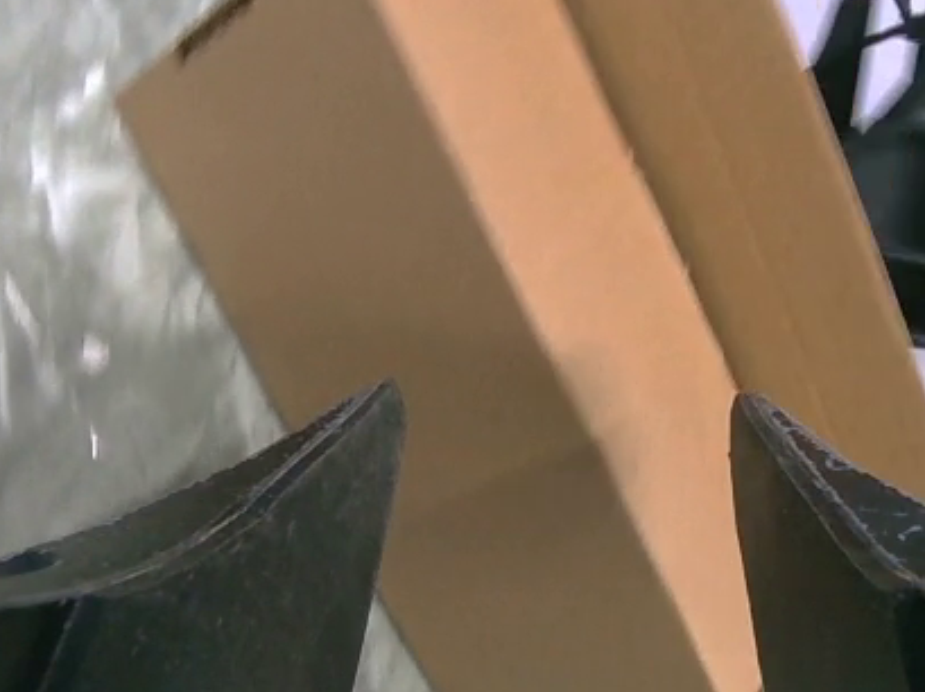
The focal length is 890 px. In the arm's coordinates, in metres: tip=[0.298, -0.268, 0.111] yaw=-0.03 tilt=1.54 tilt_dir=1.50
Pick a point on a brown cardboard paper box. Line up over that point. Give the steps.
Brown cardboard paper box: pixel (532, 195)
Where the gripper would land: (211, 531)
Gap right in the picture ≈ -0.007 m (as if seen from straight overhead; perspective puts the point's pixel right of the landing spot)
Gap up in the picture ≈ 0.046 m
Picture right, in the arm's axes = (cos(yaw), sin(yaw)) = (cos(-0.03), sin(-0.03)) = (1.000, -0.030)
Picture up, in the arm's axes = (-sin(yaw), cos(yaw)) = (0.030, 1.000)
Move = gap right * picture right + gap up * picture up = -0.007 * (1.000, -0.030) + 0.046 * (0.030, 1.000) = (-0.006, 0.046) m
New position = tip + move = (0.298, -0.268) + (-0.006, 0.046) = (0.292, -0.222) m
Length of the move = sqrt((-0.006)^2 + 0.046^2) = 0.046 m
Lined up before moving (within 0.02 m)? 0.046 >= 0.02, so no
